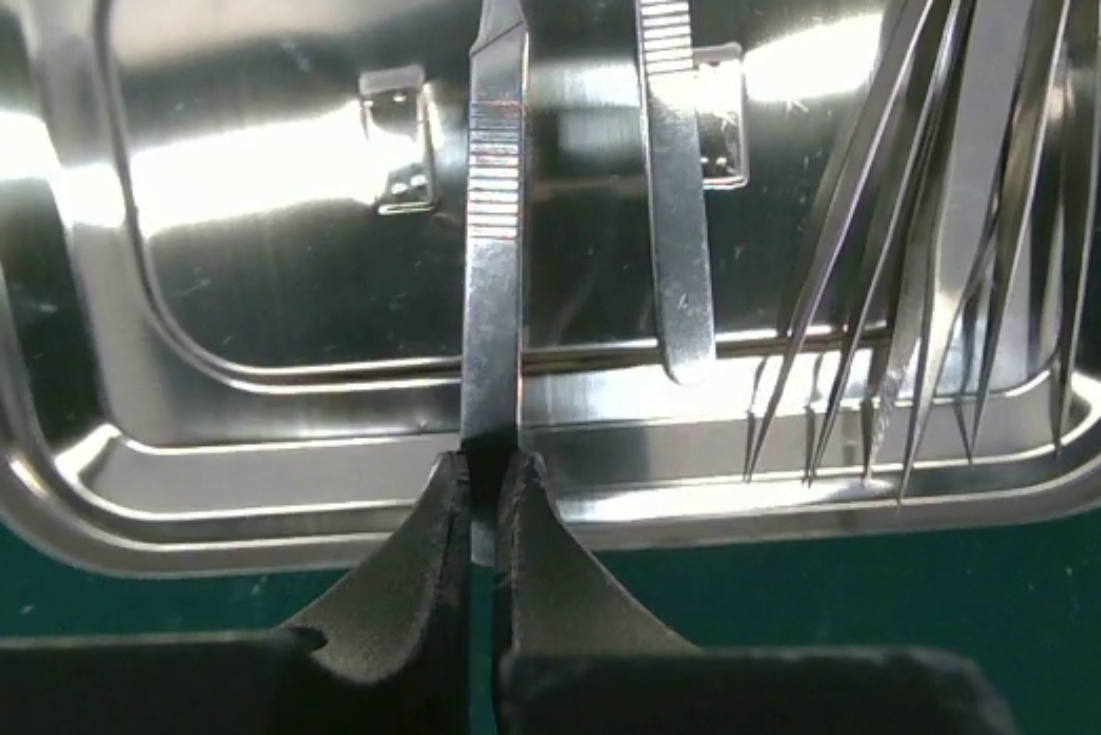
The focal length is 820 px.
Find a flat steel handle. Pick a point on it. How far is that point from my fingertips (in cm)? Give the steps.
Where the fingertips would meet: pixel (498, 462), depth ≈ 14.8 cm
Flat steel handle: pixel (493, 215), depth ≈ 14.6 cm
Forward = object depth − fingertip depth = 14.6 − 14.8 = -0.2 cm
Right of the fingertips ≈ -0.1 cm
Down from the fingertips ≈ -4.4 cm
Distance = √(forward² + right² + down²) = √((-0.2)² + (-0.1)² + (-4.4)²) = 4.4 cm
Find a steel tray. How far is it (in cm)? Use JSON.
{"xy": [236, 89], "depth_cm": 16.0}
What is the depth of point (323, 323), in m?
0.170
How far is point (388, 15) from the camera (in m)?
0.156
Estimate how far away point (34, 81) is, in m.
0.160
